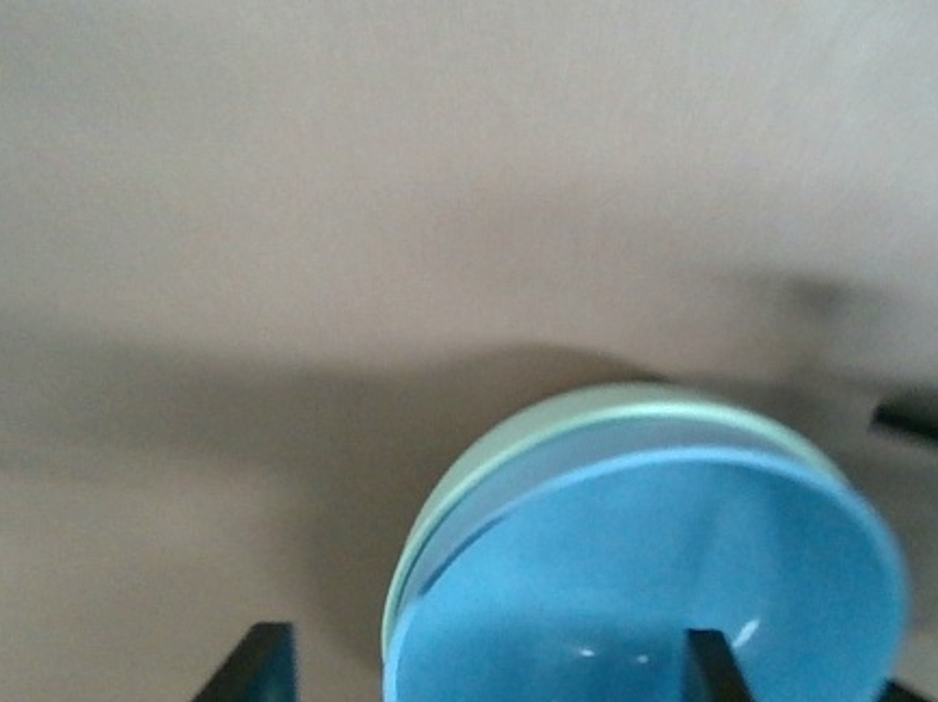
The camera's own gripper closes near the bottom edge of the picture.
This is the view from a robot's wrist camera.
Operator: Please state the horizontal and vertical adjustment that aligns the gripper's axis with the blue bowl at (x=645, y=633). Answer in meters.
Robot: 0.043 m to the right, 0.030 m down.
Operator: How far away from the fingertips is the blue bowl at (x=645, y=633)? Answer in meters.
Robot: 0.113 m.
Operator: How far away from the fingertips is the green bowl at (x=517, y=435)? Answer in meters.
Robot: 0.065 m.
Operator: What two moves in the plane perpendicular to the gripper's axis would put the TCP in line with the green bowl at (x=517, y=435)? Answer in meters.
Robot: 0.004 m to the right, 0.042 m up.
